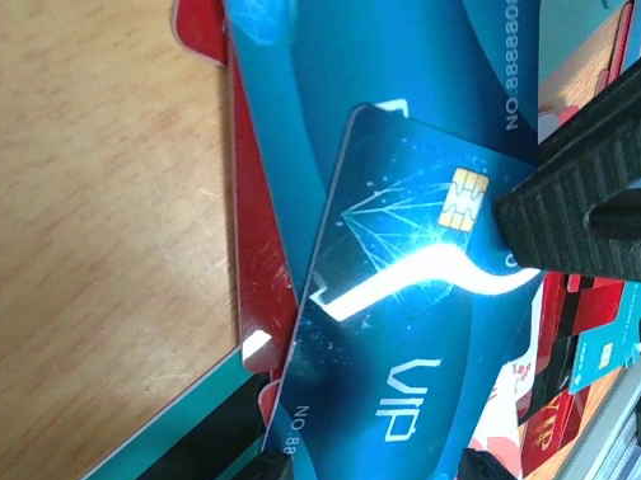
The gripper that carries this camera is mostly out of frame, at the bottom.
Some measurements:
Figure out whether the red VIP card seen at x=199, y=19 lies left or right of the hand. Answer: Left.
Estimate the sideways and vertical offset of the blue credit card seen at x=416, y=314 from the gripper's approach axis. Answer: Right 0.008 m and up 0.027 m.
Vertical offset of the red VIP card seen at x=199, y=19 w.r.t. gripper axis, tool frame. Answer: Up 0.077 m.
